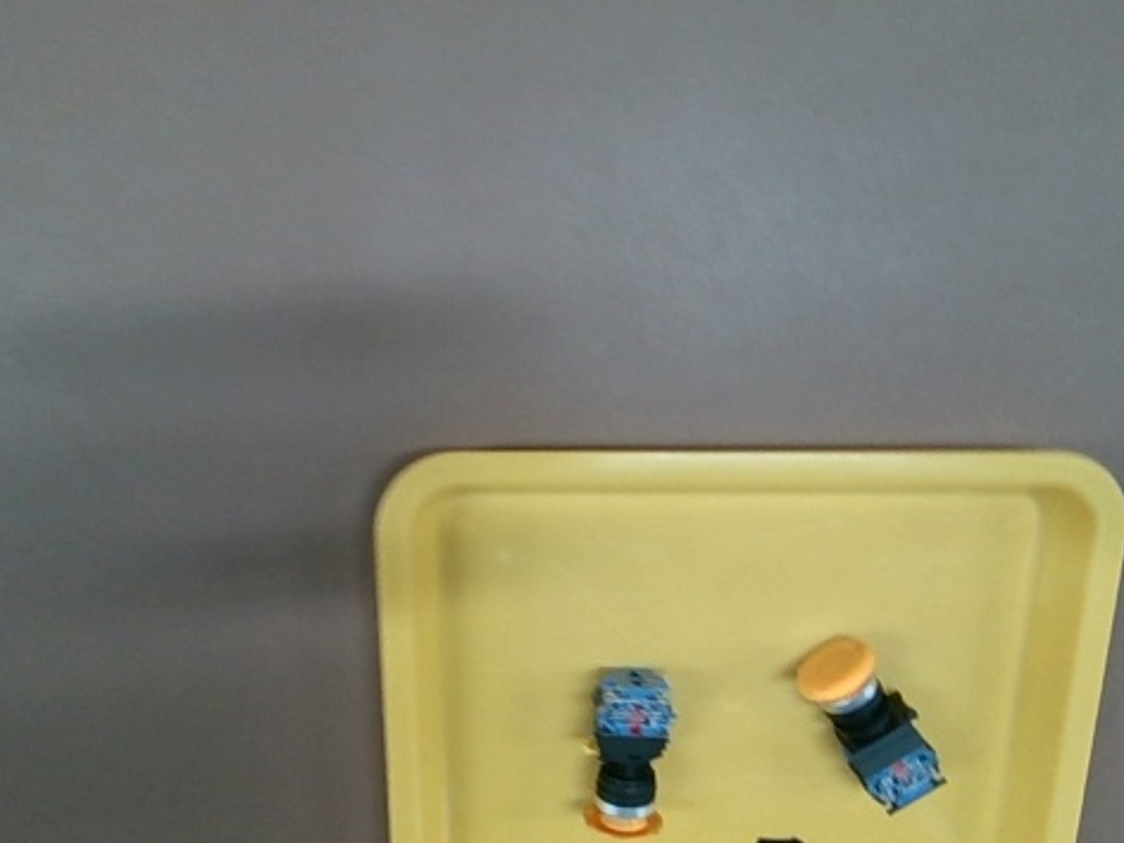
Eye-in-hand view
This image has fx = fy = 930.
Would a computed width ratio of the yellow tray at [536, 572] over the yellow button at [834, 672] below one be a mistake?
yes
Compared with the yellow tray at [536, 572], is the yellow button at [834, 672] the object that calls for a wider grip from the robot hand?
no
